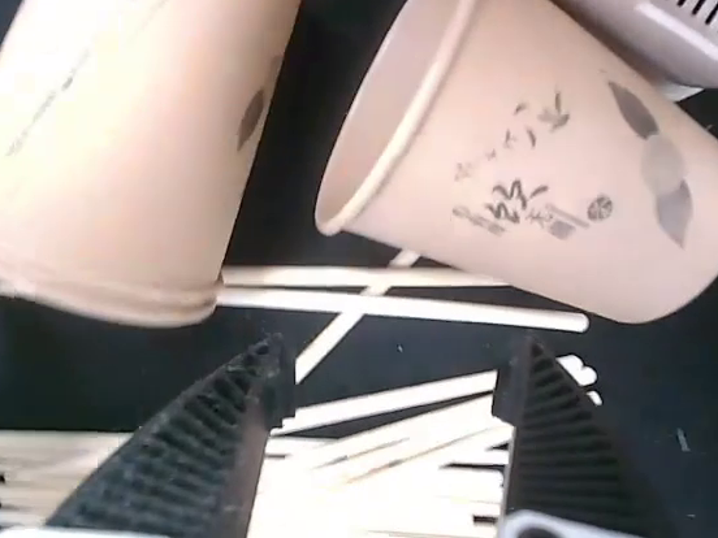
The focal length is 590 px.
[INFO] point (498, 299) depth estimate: 7.6 inches
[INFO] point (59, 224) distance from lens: 4.7 inches
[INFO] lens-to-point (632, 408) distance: 8.3 inches
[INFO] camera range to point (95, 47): 4.6 inches
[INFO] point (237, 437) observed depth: 3.9 inches
